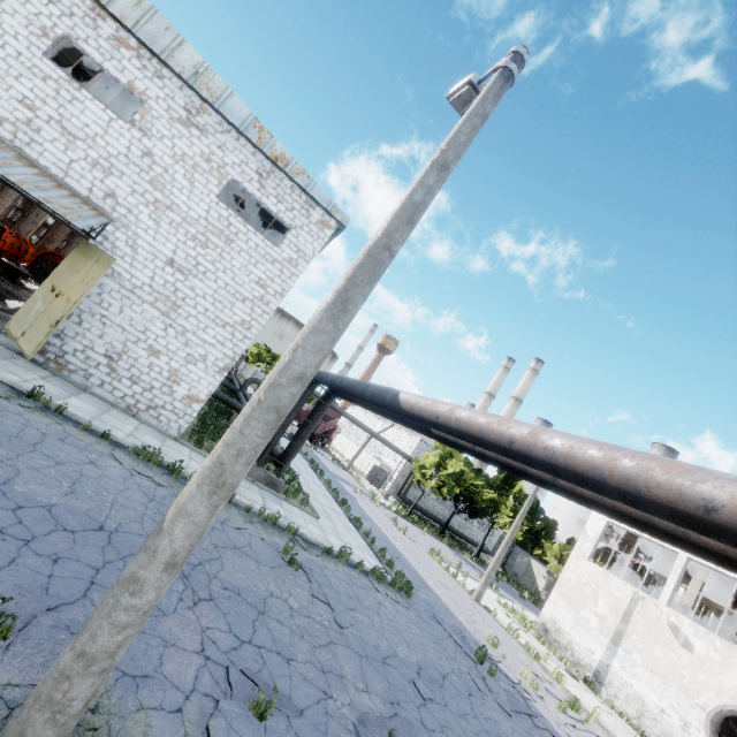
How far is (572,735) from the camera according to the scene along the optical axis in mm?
11203

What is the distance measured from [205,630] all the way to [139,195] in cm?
1400

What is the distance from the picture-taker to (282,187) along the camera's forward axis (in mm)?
15117

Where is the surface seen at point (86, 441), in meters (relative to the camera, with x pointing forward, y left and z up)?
(9.34, 7.14, -1.85)

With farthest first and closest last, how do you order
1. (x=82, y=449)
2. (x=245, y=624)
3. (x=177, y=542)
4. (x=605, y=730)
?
(x=605, y=730)
(x=82, y=449)
(x=245, y=624)
(x=177, y=542)

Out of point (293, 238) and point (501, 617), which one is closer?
point (293, 238)

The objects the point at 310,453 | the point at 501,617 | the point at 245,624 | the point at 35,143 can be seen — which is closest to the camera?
the point at 245,624

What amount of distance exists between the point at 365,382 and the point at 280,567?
17.6 feet

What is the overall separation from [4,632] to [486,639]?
622 inches

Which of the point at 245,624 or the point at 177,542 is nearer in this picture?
the point at 177,542

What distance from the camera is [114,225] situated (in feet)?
42.9

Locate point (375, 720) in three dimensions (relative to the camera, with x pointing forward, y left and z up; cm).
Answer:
(630, -13, -602)

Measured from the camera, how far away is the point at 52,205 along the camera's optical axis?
11.2 m

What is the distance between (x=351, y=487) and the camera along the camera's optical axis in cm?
3200

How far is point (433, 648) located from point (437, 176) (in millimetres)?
12453

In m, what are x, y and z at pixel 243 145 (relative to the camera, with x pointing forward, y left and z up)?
(14.48, 4.91, 8.75)

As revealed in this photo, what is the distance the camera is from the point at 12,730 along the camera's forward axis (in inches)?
120

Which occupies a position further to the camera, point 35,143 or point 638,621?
point 638,621

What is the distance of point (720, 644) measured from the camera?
15.7 meters

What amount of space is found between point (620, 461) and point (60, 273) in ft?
52.1

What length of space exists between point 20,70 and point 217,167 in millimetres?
6169

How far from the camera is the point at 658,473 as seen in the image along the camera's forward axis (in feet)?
11.2

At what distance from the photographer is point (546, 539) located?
52781 millimetres
